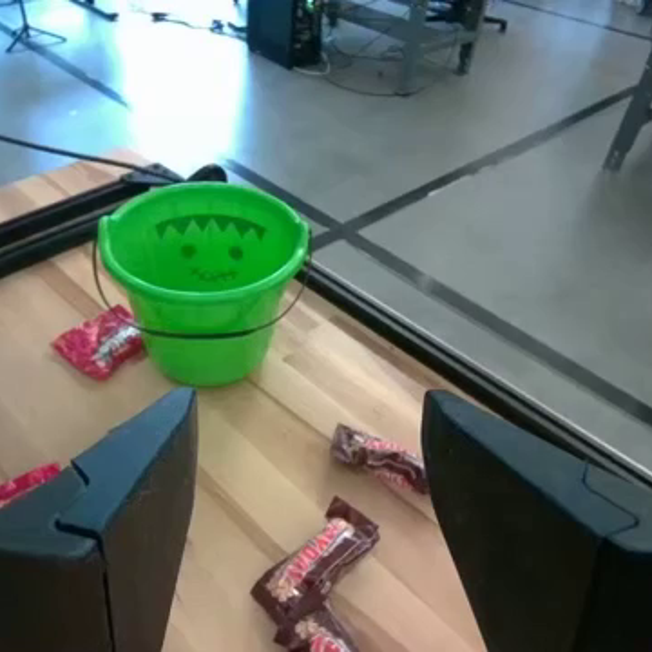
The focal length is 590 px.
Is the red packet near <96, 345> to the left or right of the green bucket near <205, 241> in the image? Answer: left
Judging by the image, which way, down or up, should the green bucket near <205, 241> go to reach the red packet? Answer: down
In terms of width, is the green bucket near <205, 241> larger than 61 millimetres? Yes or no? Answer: yes
